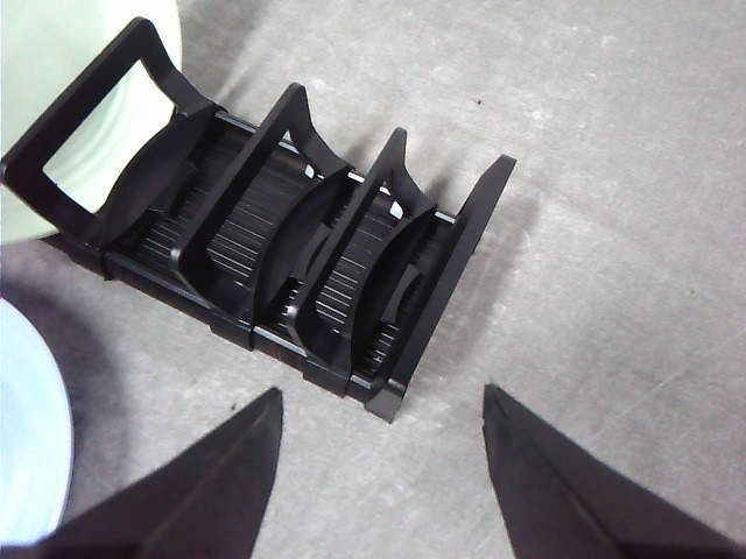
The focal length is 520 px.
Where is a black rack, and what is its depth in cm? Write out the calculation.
Position in the image: (322, 267)
Endpoints: (57, 99), (451, 290)
Span in the image = √((451 - 57)² + (290 - 99)²) = 438 px
True span ≈ 19.0 cm
Depth = focal length × true span / span in the image = 520 × 19.0 / 438 = 22.6 cm
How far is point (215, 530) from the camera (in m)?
0.09
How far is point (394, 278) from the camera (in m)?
0.28
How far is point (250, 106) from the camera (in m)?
0.34
